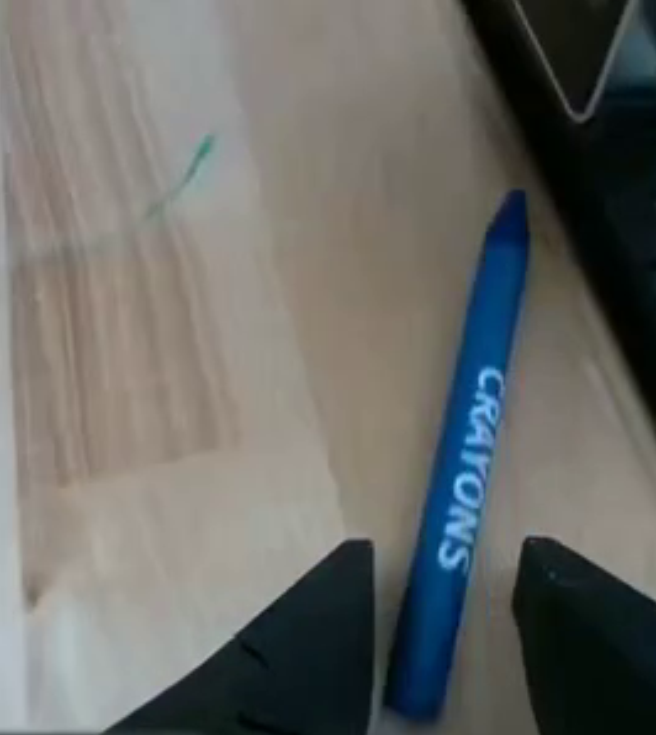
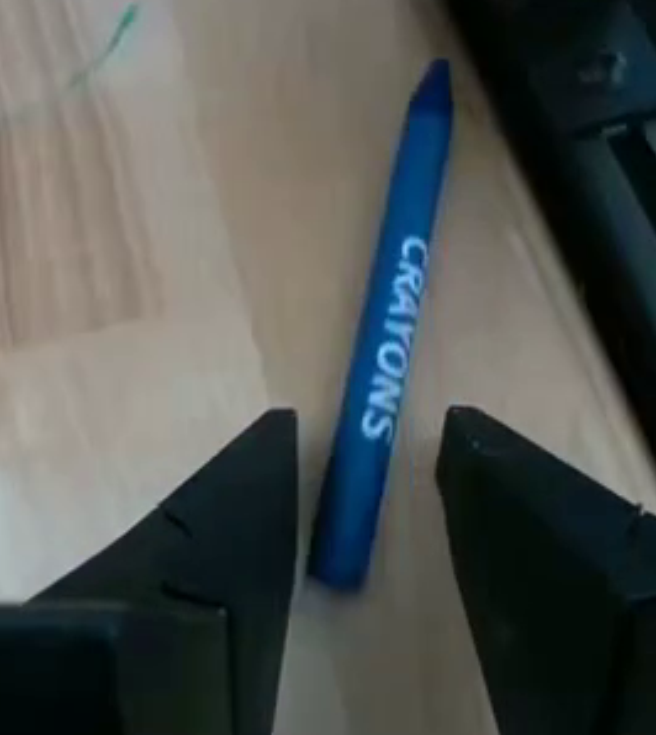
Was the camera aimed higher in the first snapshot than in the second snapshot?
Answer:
yes
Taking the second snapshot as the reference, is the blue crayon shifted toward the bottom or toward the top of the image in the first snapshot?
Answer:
toward the bottom
